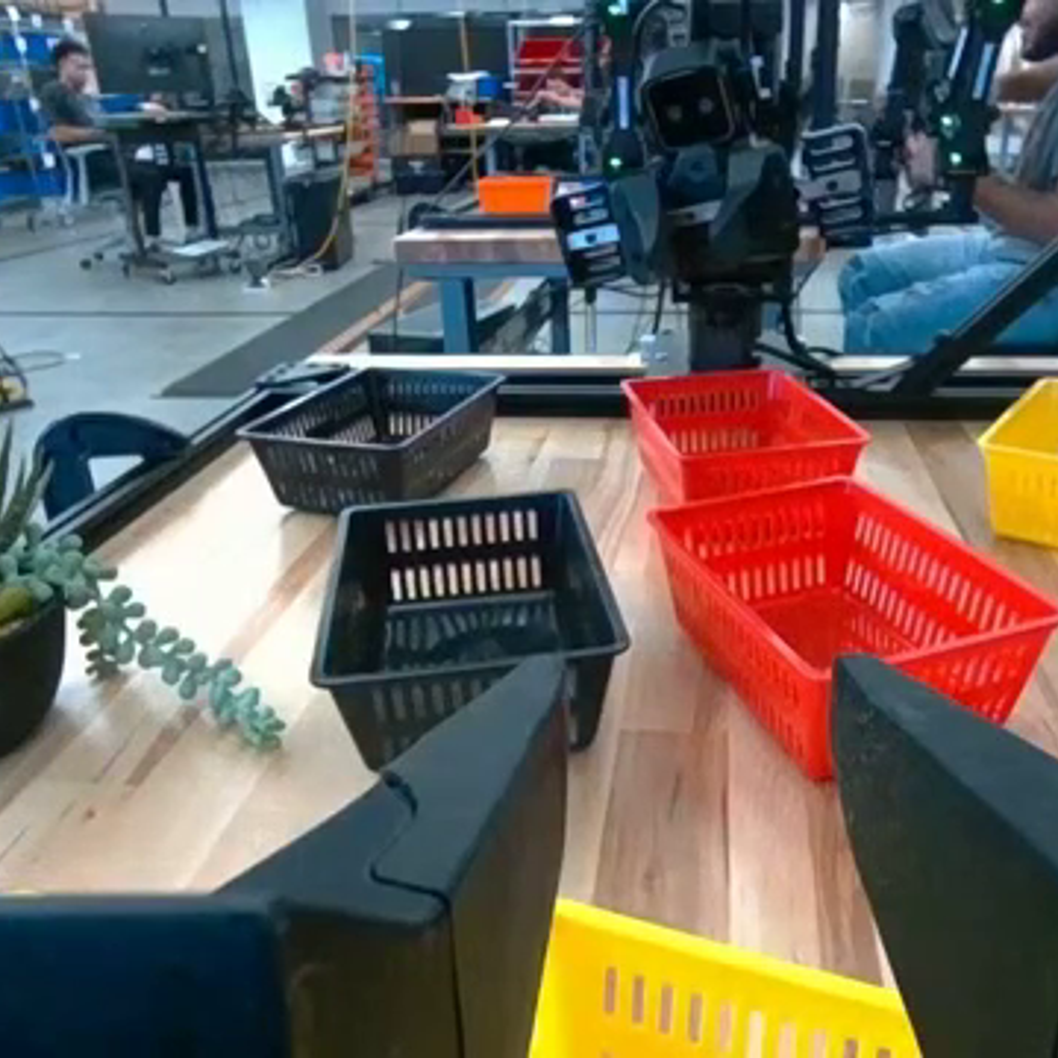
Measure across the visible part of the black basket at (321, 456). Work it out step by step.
True span ≈ 15.6 cm
Opposite edges: (257, 457), (492, 417)
Apparent span = √((492 - 257)² + (457 - 417)²) = 238 px
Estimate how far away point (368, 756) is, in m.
0.349
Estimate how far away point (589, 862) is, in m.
0.318
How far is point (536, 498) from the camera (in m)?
0.456
